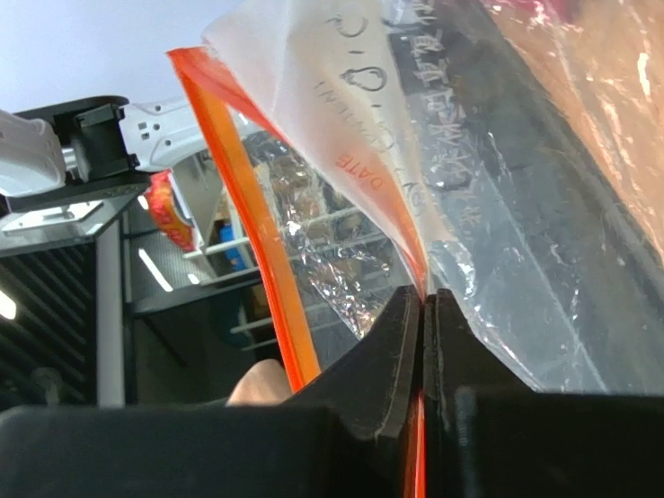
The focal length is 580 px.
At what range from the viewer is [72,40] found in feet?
2.794

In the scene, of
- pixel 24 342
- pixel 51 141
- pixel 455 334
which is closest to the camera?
pixel 455 334

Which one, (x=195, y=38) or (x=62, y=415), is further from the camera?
(x=195, y=38)

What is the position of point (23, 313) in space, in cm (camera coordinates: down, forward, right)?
(42.6, 423.5, -203.5)

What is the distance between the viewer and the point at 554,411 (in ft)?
0.107

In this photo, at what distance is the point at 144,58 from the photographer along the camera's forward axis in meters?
0.889

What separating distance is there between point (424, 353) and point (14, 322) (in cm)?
452.7

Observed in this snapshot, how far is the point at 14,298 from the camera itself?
4191 mm

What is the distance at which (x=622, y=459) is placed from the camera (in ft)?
0.100

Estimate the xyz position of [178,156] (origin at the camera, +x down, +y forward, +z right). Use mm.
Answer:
(-90, 587, -145)

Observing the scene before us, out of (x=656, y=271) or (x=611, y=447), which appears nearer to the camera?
(x=611, y=447)

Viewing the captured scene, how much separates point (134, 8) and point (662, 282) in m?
0.771

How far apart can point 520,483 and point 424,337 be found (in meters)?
0.080

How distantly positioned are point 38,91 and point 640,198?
2.855 feet

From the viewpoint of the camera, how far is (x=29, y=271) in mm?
4411

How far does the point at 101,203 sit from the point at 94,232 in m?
0.032

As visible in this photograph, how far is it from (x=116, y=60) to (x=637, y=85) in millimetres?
783

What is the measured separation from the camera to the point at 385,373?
0.090m

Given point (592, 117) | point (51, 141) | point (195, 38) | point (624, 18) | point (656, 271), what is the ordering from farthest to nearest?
point (195, 38)
point (51, 141)
point (592, 117)
point (656, 271)
point (624, 18)

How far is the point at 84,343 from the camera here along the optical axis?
184.83 inches

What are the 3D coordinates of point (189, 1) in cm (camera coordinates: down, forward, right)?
(-34.4, 82.8, -19.4)

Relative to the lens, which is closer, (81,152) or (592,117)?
(592,117)

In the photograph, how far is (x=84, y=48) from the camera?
864 millimetres
